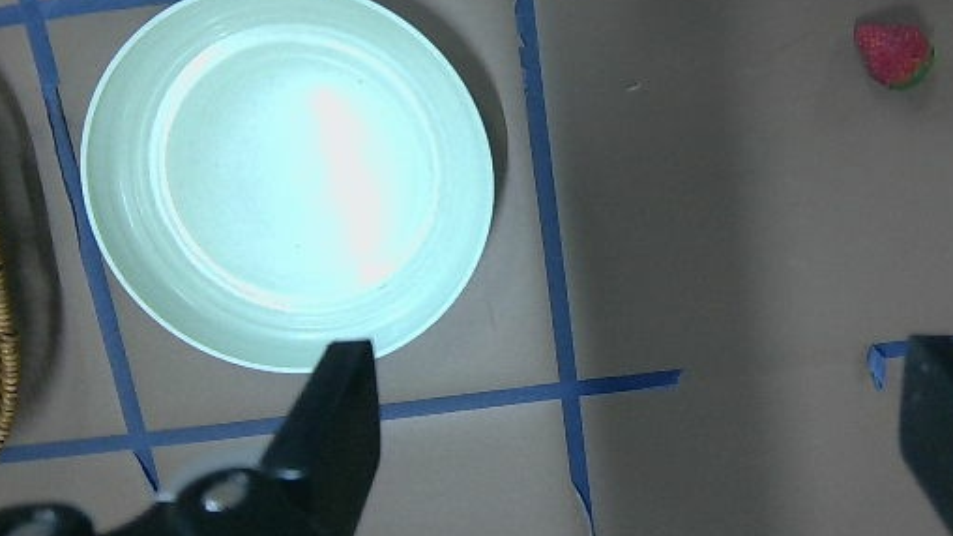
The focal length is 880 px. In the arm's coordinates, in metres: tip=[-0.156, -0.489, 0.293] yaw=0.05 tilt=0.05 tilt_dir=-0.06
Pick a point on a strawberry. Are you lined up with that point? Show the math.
Strawberry: at (894, 49)
Where the gripper would land: (580, 103)
Error right in the image ≈ 0.149 m
Error up in the image ≈ 0.027 m
Image right, in the arm's axes = (cos(yaw), sin(yaw)) = (cos(0.05), sin(0.05)) = (0.999, 0.050)
Image up, in the arm's axes = (-sin(yaw), cos(yaw)) = (-0.050, 0.999)
Move = error right × image right + error up × image up = 0.149 × (0.999, 0.050) + 0.027 × (-0.050, 0.999) = (0.148, 0.034) m
New position = tip + move = (-0.156, -0.489) + (0.148, 0.034) = (-0.008, -0.455) m
Distance to move = √(0.148² + 0.034²) = 0.152 m
Lined up (within 0.02 m)? 0.152 ≥ 0.02, so no
